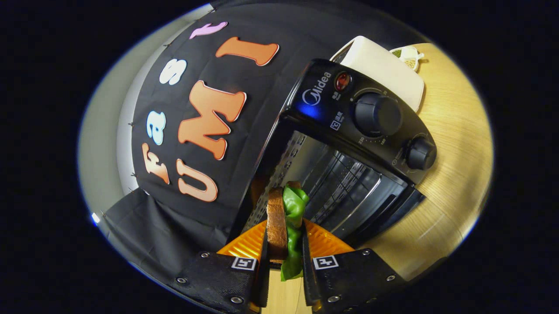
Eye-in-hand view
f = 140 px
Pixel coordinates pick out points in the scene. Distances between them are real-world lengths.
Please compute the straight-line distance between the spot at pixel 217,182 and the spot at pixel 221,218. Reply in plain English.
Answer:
Approximately 12.7 inches.
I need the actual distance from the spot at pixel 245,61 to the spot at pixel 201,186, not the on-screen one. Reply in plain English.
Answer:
~28.9 inches
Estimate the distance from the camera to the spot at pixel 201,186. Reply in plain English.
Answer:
I'd estimate 26.9 inches.
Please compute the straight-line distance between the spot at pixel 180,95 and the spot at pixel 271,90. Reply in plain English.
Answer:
They're about 18.1 inches apart.
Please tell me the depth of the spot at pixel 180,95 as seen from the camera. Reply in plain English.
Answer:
Somewhere near 18.8 inches.
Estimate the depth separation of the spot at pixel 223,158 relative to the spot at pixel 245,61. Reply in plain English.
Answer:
My estimate is 7.3 inches.
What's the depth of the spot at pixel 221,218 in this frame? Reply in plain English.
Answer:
I'd say 30.9 inches.
